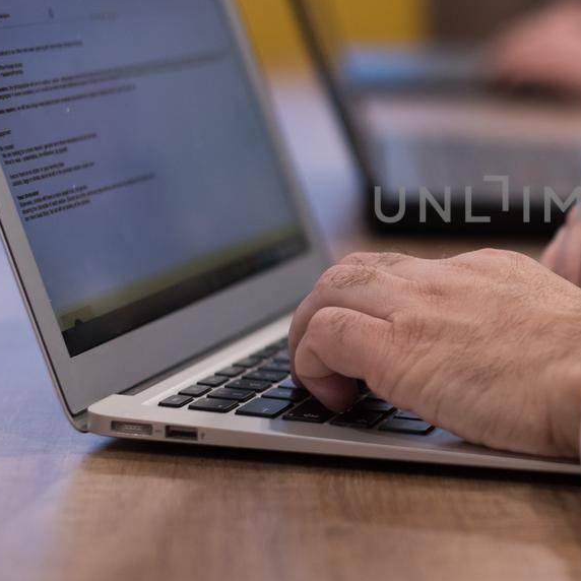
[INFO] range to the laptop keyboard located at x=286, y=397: 86 centimetres
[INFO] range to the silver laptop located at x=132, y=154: 90 centimetres
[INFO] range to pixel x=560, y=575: 75 centimetres
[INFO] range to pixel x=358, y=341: 82 centimetres
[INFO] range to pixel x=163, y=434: 84 centimetres
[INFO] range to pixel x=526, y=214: 119 centimetres
